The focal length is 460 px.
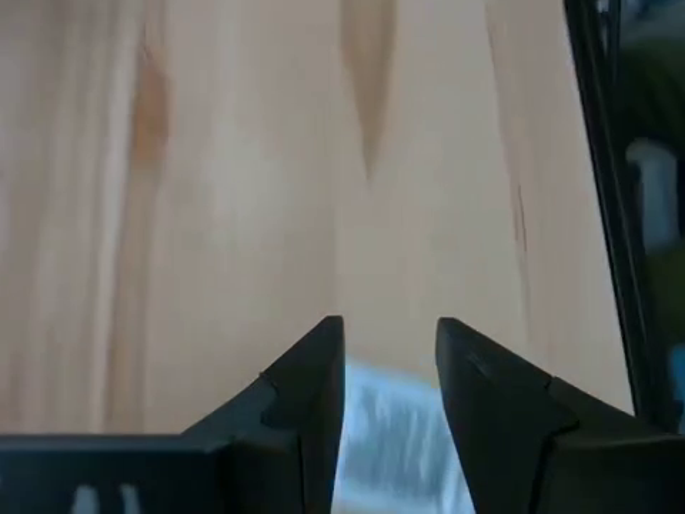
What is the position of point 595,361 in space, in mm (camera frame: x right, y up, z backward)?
(111, -46, -199)

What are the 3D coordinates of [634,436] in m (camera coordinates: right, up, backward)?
(0.035, -0.021, -0.054)

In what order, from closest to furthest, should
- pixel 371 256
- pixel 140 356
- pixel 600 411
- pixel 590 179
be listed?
pixel 600 411 → pixel 140 356 → pixel 371 256 → pixel 590 179

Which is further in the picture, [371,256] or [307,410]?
[371,256]

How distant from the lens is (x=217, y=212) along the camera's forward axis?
7.32 inches

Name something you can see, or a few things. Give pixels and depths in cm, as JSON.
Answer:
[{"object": "white packet", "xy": [387, 437], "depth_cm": 17.4}]

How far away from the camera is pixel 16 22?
191 millimetres

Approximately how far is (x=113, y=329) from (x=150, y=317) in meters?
0.013

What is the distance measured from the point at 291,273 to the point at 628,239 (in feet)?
0.531

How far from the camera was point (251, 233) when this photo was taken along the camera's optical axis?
0.611ft

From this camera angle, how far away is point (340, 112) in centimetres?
20.8

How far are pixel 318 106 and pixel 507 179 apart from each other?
93 millimetres

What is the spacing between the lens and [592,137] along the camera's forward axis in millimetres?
230

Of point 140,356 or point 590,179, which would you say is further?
point 590,179

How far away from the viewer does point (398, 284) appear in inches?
7.54

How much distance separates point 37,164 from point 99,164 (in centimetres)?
2.2

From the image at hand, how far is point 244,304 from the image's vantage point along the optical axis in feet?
0.586

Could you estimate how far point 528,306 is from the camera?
0.656 ft
